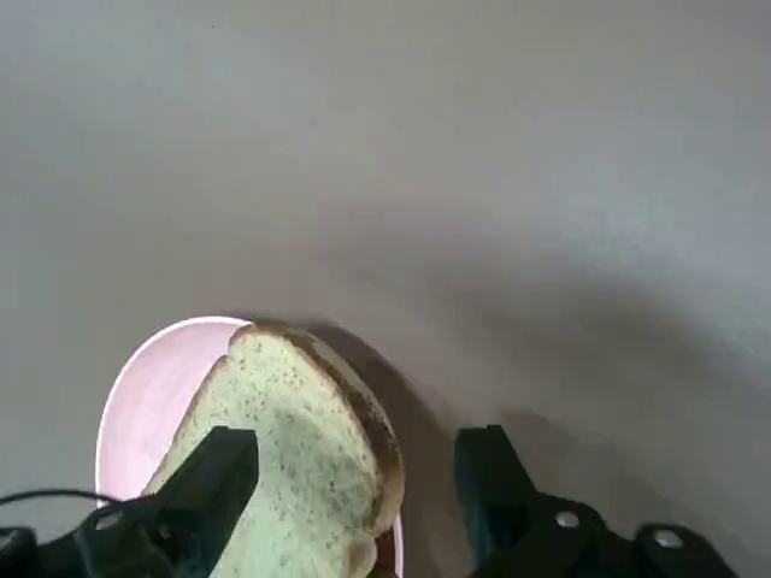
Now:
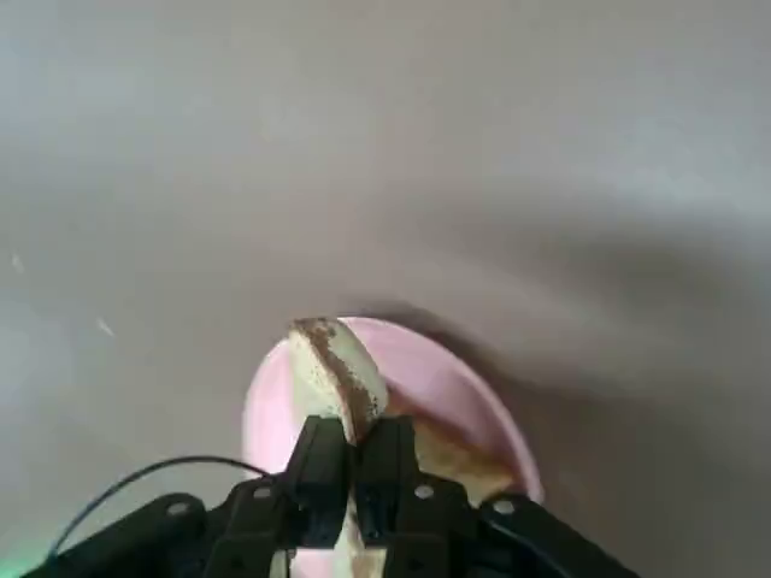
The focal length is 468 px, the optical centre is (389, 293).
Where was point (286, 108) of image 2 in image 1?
[238, 55]
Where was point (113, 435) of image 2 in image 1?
out of view
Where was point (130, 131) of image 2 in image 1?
[57, 33]
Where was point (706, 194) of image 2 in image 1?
[660, 264]
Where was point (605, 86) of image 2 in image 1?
[583, 120]
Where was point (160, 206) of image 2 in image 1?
[73, 129]
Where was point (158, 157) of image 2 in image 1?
[83, 71]
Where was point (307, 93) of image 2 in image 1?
[265, 44]
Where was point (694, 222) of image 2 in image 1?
[641, 291]
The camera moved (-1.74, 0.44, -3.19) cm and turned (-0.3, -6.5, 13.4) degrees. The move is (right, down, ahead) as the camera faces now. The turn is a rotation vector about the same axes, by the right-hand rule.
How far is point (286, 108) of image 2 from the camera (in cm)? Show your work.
Match in image 1: (238, 55)
Lens distortion: small
Without the rotation = (238, 55) rotated by (0.3, 6.5, -13.4) degrees = (245, 95)
Parallax in x = 245 − 286 = -41 px
Pixels from centre = 245 − 389 = -144 px
Depth = (focal length × move right − pixels from centre × move ahead) ÷ parallax = (468 × (-1.74) − (-144) × (-3.19)) ÷ (-41) = (-814.32 − 459.36) ÷ (-41) = -1273.68 ÷ (-41) = 31.1 cm
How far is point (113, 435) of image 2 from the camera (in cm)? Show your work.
Match in image 1: out of view, so can't triangulate
Depth ≈ 46.1 cm
